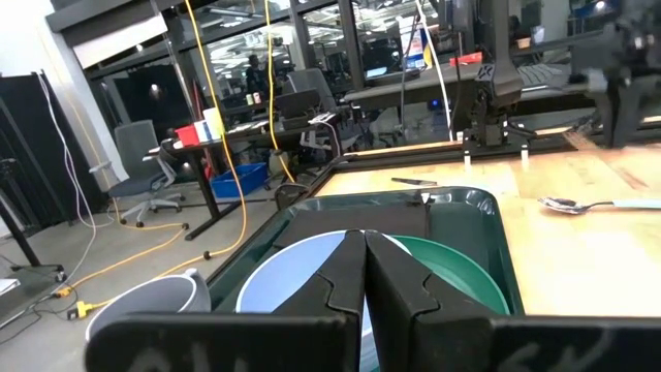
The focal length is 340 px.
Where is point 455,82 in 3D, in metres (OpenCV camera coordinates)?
(0.391, -0.343, 1.062)

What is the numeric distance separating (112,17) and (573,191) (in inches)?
184.49

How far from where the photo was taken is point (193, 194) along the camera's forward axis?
12.956 feet

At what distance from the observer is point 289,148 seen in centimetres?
334.2

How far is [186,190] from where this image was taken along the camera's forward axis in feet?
13.667

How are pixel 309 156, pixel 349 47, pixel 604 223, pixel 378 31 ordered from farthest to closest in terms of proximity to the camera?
pixel 309 156 → pixel 378 31 → pixel 349 47 → pixel 604 223

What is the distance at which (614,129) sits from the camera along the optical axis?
1.342 ft

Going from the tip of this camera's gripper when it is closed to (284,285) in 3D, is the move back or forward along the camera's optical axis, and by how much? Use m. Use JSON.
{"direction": "forward", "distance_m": 0.216}

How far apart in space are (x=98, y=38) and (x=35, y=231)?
2.332 meters

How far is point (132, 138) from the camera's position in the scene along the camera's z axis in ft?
10.385

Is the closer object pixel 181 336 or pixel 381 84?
pixel 181 336

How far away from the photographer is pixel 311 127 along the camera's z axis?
239.6cm

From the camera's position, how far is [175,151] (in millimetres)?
2500

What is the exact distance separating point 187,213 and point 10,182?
1.953 meters

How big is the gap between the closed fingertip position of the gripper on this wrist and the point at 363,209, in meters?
0.476

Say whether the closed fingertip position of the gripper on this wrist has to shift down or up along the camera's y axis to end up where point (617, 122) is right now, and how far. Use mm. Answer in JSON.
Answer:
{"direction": "up", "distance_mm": 101}

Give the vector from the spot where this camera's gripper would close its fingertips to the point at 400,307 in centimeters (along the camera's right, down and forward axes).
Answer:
(0.3, 0.4, -4.4)

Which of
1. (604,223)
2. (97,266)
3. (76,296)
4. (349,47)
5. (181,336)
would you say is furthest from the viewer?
(97,266)

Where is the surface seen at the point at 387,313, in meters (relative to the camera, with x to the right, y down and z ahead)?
(0.012, 0.028, 0.075)

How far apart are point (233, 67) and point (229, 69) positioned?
6.0 centimetres

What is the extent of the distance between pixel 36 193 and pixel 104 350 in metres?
4.925

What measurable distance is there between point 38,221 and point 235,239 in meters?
2.791

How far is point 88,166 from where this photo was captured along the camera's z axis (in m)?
4.132

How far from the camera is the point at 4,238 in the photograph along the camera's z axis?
343.8 centimetres

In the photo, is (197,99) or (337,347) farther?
(197,99)

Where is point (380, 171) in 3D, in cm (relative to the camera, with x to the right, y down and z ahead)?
(11.4, -4.5, 80.9)

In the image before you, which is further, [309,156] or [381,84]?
[309,156]
